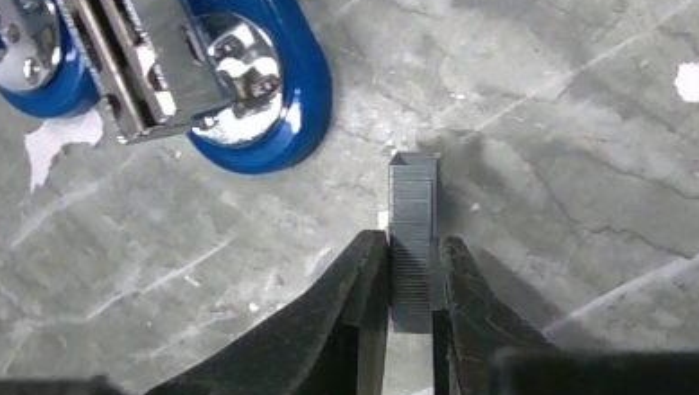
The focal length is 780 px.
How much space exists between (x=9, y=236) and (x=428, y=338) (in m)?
0.12

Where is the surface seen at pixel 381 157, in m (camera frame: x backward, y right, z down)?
(-0.163, 0.007, -0.009)

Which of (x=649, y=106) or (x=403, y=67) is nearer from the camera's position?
(x=649, y=106)

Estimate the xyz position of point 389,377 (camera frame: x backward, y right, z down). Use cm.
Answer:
(-17.5, 0.9, 4.0)

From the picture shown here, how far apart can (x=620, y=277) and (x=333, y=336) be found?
0.07 meters

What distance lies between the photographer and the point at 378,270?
0.445ft

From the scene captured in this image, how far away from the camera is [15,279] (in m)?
0.23

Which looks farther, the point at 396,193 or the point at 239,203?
the point at 239,203

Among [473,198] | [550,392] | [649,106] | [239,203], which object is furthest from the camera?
[239,203]

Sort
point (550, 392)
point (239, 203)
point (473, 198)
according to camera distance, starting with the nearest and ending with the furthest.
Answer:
point (550, 392) → point (473, 198) → point (239, 203)

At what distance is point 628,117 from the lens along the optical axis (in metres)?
0.14

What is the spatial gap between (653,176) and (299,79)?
0.237ft

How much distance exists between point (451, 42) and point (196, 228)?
80 mm

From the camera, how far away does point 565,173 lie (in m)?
0.14

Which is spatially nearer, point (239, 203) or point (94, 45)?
point (94, 45)

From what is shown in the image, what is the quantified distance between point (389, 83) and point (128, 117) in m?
0.05

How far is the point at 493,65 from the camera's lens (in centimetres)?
14.7

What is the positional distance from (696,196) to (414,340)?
0.221ft

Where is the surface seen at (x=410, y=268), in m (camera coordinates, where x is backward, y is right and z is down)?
(-0.155, 0.013, 0.014)

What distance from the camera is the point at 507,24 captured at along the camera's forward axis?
0.469ft

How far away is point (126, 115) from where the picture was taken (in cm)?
15.2

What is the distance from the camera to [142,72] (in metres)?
0.15

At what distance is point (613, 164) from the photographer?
0.14 meters
